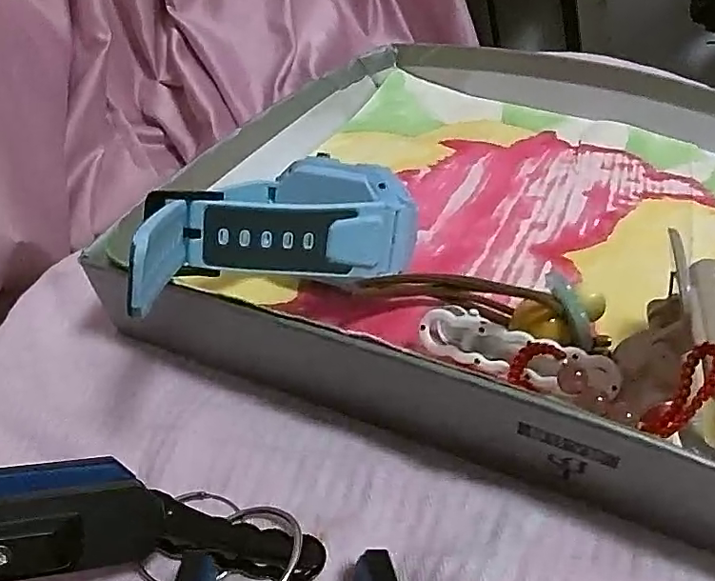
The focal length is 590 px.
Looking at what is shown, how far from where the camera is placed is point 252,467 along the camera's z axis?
13.9cm

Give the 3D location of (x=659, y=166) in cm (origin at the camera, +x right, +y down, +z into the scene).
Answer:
(14.8, -6.7, 25.7)

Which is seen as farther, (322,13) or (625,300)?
(322,13)

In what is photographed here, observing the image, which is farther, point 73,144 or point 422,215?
point 73,144

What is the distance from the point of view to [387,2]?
34.08 inches

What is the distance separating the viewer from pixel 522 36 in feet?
6.174

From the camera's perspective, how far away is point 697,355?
11.4 centimetres

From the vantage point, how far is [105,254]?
18.9cm

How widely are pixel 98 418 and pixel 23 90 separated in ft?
1.115

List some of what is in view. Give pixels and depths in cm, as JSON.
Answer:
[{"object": "bedspread", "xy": [512, 540], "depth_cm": 11.4}, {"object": "smooth plastic watch", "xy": [274, 240], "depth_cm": 15.9}, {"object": "grey cardboard tray", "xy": [560, 445], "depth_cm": 11.6}]

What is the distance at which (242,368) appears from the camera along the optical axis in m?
0.166

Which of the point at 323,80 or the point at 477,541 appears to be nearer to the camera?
the point at 477,541

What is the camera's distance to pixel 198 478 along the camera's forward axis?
0.138 m

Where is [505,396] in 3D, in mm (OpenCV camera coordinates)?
(31, 21, 117)

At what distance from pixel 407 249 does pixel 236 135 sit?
0.371ft

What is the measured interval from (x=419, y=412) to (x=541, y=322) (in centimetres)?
4.7

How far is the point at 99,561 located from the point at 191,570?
0.086 feet

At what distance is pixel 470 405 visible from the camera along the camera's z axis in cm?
12.4
